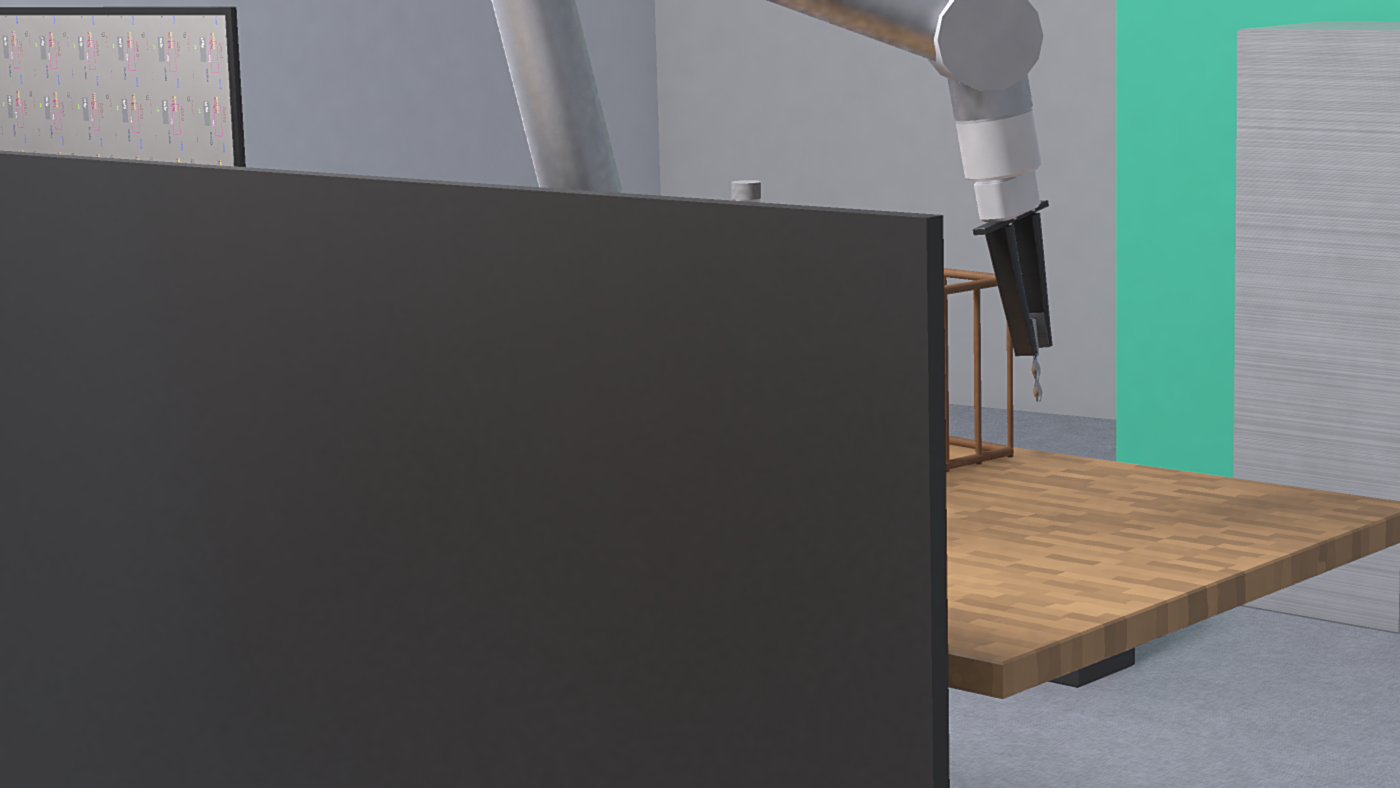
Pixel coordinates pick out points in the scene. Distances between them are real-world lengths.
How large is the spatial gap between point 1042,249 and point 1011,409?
15.28 inches

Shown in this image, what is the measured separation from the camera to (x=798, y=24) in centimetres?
652.4

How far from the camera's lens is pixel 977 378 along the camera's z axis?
106.92 inches

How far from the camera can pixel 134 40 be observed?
2806 millimetres

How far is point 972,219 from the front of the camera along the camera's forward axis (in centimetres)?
632.6

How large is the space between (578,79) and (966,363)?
4170 millimetres

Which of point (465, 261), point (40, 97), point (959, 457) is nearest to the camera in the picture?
point (465, 261)

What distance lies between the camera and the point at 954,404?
21.118ft

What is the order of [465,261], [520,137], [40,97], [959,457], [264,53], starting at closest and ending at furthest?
[465,261], [959,457], [40,97], [264,53], [520,137]

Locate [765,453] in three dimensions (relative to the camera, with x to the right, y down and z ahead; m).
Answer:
(0.050, 0.045, 2.006)

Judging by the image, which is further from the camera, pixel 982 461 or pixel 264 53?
pixel 264 53

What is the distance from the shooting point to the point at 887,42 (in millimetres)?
2329

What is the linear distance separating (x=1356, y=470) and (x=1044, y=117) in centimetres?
202.5

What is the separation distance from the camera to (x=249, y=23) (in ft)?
18.369

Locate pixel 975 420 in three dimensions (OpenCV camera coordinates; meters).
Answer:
(0.286, 0.027, 2.726)

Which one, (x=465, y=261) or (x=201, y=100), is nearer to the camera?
(x=465, y=261)

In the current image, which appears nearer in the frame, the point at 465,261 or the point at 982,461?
the point at 465,261

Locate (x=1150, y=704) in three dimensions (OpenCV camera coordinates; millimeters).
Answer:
(681, 469, 3972)

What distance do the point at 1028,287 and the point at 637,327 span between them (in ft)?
1.575

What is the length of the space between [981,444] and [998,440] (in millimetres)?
3278

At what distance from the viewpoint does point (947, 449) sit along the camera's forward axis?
2.696 meters

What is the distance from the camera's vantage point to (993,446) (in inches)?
109.34

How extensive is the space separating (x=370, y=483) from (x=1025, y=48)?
0.693m
